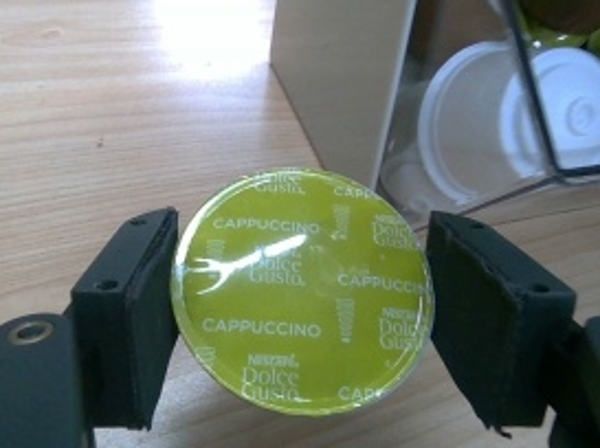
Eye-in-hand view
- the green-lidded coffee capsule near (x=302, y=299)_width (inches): 1.9
